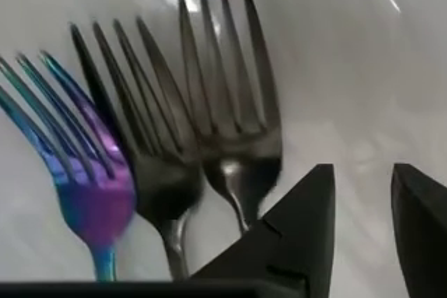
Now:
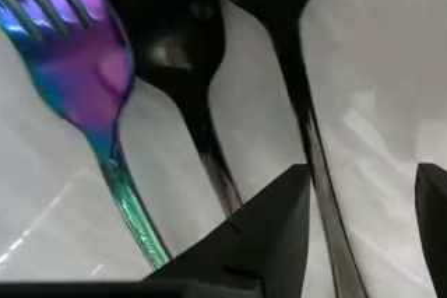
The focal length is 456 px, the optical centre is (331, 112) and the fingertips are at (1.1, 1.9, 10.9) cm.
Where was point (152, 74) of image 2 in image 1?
[145, 209]
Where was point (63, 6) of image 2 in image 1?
[98, 164]
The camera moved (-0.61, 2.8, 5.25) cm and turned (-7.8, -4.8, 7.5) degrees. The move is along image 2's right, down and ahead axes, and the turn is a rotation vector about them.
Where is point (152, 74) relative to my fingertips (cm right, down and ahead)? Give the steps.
In image 1: (145, 209)
Lens distortion: small
Corrected for the turn = (145, 209) rotated by (7.8, 4.8, -7.5) degrees = (201, 164)
Shift in y = 164 - 74 = 90 px
Pixels from centre = 164 - 112 = 52 px
Depth = (focal length * move down - pixels from centre * move ahead) / shift = (456 * 2.8 - 52 * 5.25) / 90 = (1276.8 - 273) / 90 = 1003.8 / 90 = 11.2 cm
Right of the camera = (x - centre x) * depth / focal length = (152 - 331) * 11.2 / 456 = -4.4 cm
Down from the camera = (y - centre y) * depth / focal length = (74 - 112) * 11.2 / 456 = -0.9 cm
From the fingertips = (right, down, depth) - fingertips = (-4.4, -0.9, 11.2) - (1.1, 1.9, 10.9) = (-5.5, -2.8, 0.3) cm
If I closed now, would that point be between the fingertips? no
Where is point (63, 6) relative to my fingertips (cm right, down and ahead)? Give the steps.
In image 1: (98, 164)
Lens distortion: small
Corrected for the turn = (98, 164) rotated by (7.8, 4.8, -7.5) degrees = (151, 127)
Shift in y = 127 - 6 = 121 px
Pixels from centre = 127 - 112 = 15 px
Depth = (focal length * move down - pixels from centre * move ahead) / shift = (456 * 2.8 - 15 * 5.25) / 121 = (1276.8 - 78.75) / 121 = 1198.05 / 121 = 9.9 cm
Right of the camera = (x - centre x) * depth / focal length = (63 - 331) * 9.9 / 456 = -5.8 cm
Down from the camera = (y - centre y) * depth / focal length = (6 - 112) * 9.9 / 456 = -2.3 cm
From the fingertips = (right, down, depth) - fingertips = (-5.8, -2.3, 9.9) - (1.1, 1.9, 10.9) = (-6.9, -4.2, -1.0) cm
If I closed now, would that point be between the fingertips? no
